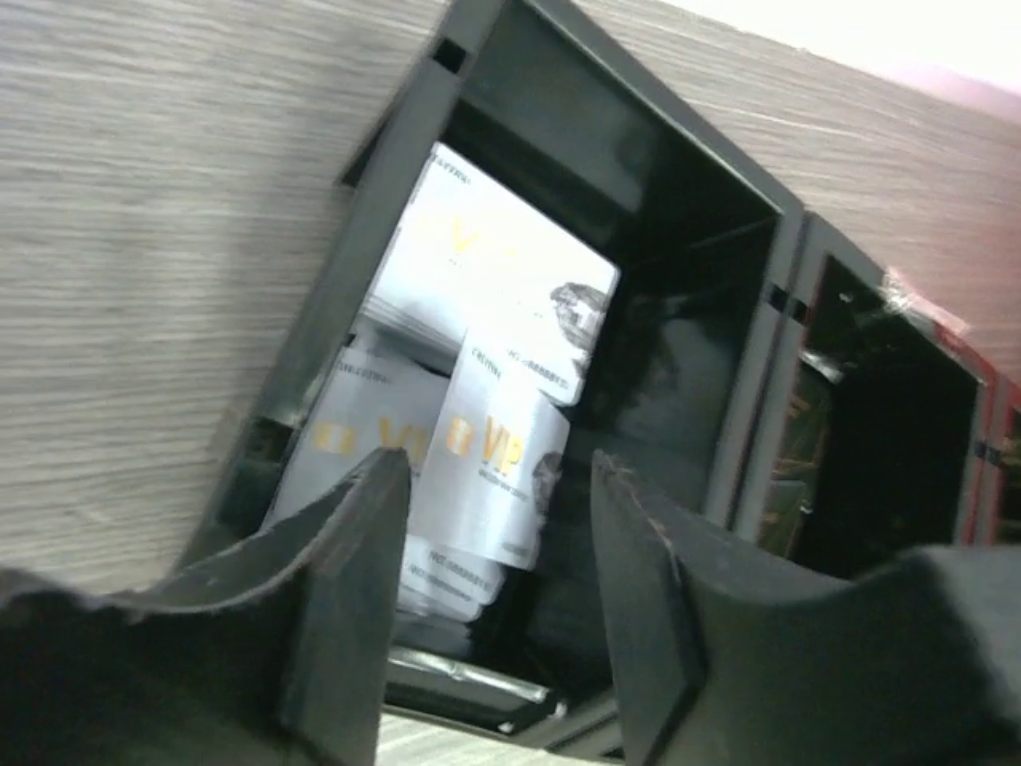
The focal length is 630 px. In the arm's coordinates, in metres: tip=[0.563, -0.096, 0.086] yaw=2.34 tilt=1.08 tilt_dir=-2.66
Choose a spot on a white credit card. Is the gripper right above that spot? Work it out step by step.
White credit card: pixel (490, 469)
Going straight down, the gripper lands at: (421, 465)
Offset right in the image ≈ 0.025 m
Offset up in the image ≈ -0.002 m
Image right, in the arm's axes = (cos(yaw), sin(yaw)) = (cos(2.34), sin(2.34)) = (-0.696, 0.718)
Image up, in the arm's axes = (-sin(yaw), cos(yaw)) = (-0.718, -0.696)
Move = offset right × image right + offset up × image up = 0.025 × (-0.696, 0.718) + (-0.002) × (-0.718, -0.696) = (-0.016, 0.019) m
Goal = tip + move = (0.563, -0.096) + (-0.016, 0.019) = (0.547, -0.077) m
Distance to move = √((-0.016)² + 0.019²) = 0.025 m
Lined up (within 0.02 m)? 0.025 ≥ 0.02, so no
